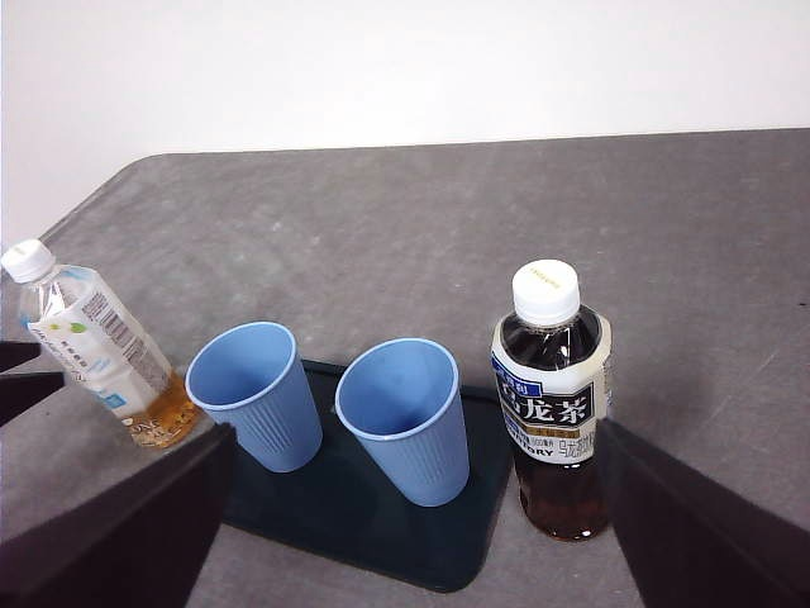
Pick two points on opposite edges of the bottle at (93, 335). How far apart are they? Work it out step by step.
Real size ≈ 20.7 cm
Edge pixels: (12, 247), (185, 434)
Size in the image = √((185 - 12)² + (434 - 247)²) = 255 px
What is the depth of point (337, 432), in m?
0.48
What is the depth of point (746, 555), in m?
0.07
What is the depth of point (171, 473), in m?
0.10
